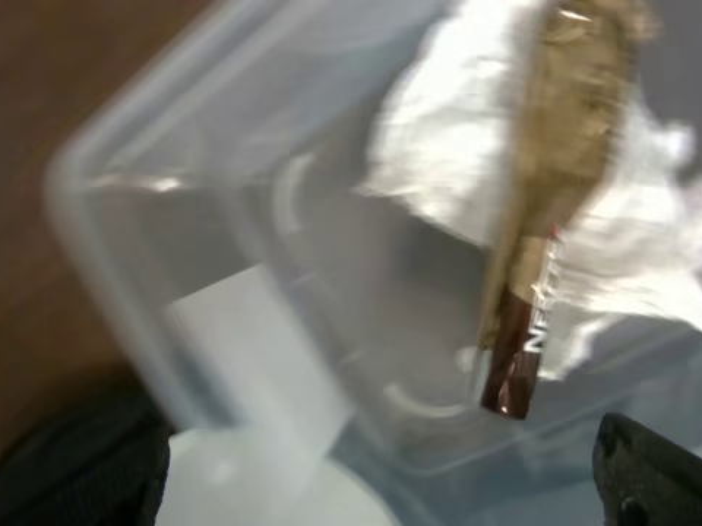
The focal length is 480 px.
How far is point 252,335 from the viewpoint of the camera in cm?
18.8

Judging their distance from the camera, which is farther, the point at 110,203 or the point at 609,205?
the point at 609,205

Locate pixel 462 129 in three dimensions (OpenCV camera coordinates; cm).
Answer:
(4.6, -5.5, 19.2)

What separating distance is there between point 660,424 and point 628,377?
2.7 centimetres

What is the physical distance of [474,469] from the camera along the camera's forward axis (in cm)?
23.7

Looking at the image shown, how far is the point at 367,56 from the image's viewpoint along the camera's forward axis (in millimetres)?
215

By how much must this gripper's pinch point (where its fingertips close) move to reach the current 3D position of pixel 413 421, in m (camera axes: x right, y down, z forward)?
(0.026, 0.046, 0.144)

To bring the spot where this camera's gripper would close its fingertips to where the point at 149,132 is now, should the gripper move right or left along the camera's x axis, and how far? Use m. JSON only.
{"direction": "left", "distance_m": 0.065}

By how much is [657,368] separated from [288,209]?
188 mm

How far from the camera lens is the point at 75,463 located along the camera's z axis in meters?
0.072

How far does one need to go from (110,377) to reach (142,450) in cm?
23.5

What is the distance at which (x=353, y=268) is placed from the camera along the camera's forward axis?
0.236 metres

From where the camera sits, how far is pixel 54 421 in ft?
0.996

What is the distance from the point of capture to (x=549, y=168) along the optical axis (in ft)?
0.579

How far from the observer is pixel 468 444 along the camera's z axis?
0.772 ft

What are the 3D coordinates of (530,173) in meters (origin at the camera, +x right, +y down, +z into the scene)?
(0.070, -0.035, 0.180)

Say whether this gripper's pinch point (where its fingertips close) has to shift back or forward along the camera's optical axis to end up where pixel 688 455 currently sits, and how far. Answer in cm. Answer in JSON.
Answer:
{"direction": "back", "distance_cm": 2.5}

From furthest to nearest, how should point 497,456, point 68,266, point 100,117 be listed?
point 68,266 > point 100,117 > point 497,456

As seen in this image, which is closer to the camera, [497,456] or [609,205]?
[609,205]

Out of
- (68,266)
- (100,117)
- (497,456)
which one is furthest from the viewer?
(68,266)

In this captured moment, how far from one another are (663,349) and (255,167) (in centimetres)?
21.0

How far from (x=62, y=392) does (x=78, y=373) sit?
0.065ft

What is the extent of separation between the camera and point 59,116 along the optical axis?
26.8cm

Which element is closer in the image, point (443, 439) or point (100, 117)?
point (443, 439)

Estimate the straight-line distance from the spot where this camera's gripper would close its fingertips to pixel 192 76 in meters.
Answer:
0.115

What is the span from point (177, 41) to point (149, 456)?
218 mm

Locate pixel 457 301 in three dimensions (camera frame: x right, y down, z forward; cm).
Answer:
(5.1, 1.9, 22.5)
